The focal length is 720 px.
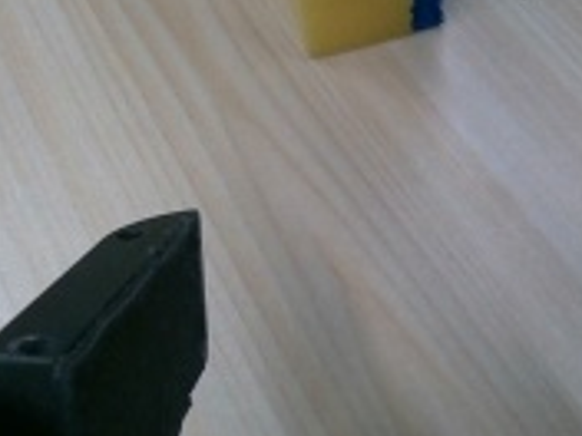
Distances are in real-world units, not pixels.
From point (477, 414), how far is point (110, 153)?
0.313 ft

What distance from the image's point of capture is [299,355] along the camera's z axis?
14.1cm

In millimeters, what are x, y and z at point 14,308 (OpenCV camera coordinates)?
(-54, 18, 152)

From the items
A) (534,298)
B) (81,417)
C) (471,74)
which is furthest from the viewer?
(471,74)

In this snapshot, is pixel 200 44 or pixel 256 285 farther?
pixel 200 44

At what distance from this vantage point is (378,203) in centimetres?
15.0

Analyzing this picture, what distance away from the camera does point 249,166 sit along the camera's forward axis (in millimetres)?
158

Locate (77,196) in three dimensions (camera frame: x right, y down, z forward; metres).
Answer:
(-0.044, -0.005, 0.161)

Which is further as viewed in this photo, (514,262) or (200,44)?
(200,44)

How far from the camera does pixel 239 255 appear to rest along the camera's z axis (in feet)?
0.493

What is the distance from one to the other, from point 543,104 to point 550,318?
0.050 meters

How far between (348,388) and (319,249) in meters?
0.029

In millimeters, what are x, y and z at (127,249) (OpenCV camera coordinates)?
(-19, 4, 88)

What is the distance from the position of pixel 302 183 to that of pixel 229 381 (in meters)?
0.043

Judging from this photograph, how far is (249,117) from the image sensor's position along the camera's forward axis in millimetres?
163

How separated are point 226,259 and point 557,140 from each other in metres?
0.075

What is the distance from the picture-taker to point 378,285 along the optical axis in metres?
0.144

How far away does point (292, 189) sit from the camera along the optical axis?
155mm

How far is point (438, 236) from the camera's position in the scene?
0.477 ft

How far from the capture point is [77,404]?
0.067 meters

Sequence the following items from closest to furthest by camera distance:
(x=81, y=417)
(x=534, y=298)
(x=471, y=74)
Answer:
(x=81, y=417)
(x=534, y=298)
(x=471, y=74)

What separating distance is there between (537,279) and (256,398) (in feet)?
0.195

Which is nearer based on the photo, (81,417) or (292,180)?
(81,417)
